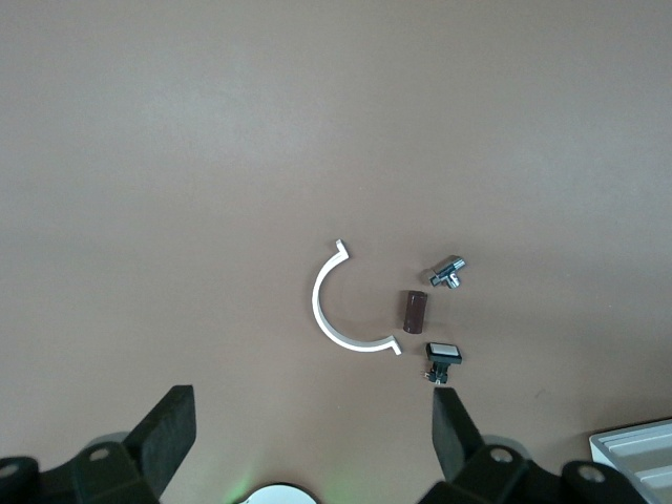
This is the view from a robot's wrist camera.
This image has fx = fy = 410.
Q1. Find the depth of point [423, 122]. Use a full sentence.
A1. From the viewpoint of this photo, point [423, 122] is 0.581 m away.

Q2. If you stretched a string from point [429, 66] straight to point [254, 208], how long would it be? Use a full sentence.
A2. The distance of point [429, 66] from point [254, 208] is about 0.323 m.

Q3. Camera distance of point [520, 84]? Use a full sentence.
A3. Point [520, 84] has a depth from the camera of 0.566 m.

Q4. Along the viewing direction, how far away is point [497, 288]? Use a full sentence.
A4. The z-distance from the camera to point [497, 288] is 0.626 m.

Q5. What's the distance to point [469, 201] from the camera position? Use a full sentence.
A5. Along the camera's viewing axis, point [469, 201] is 0.601 m out.

